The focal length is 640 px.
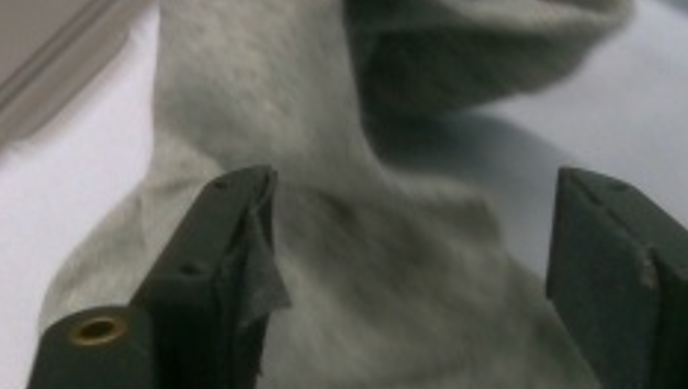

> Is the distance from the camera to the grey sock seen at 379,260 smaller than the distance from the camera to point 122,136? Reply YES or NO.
YES
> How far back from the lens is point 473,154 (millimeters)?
142 mm
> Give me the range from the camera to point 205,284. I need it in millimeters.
68 mm
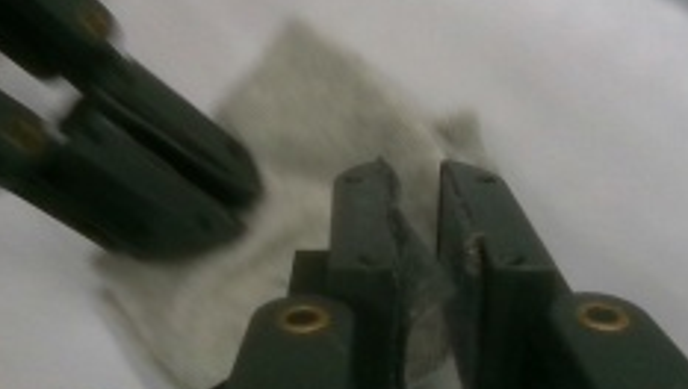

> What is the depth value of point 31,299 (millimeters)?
154 mm
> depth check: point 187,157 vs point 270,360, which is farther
point 187,157
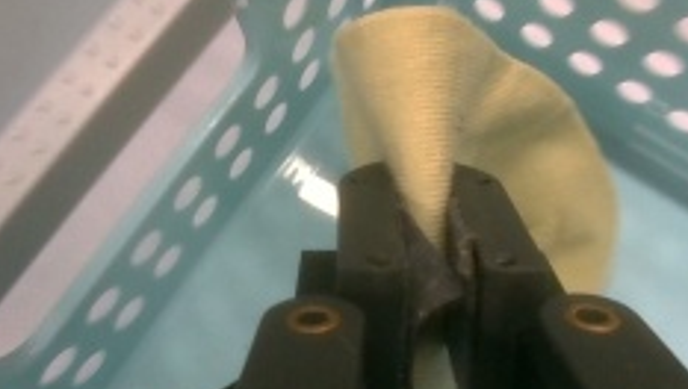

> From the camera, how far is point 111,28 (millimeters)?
106 mm
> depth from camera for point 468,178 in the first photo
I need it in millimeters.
140 mm
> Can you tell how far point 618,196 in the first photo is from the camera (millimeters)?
88 mm
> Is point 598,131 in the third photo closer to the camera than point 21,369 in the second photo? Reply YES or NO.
NO
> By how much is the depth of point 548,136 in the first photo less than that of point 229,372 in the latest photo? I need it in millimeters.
30 mm
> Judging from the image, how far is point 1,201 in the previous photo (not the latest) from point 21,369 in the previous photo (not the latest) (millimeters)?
44 mm
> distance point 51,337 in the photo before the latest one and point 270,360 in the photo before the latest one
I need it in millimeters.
108 mm
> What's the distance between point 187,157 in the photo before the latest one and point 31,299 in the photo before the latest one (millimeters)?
60 mm
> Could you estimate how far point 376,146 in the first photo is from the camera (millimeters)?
148 mm
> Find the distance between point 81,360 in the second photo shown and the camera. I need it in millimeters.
147 mm
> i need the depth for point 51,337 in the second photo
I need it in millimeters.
150 mm
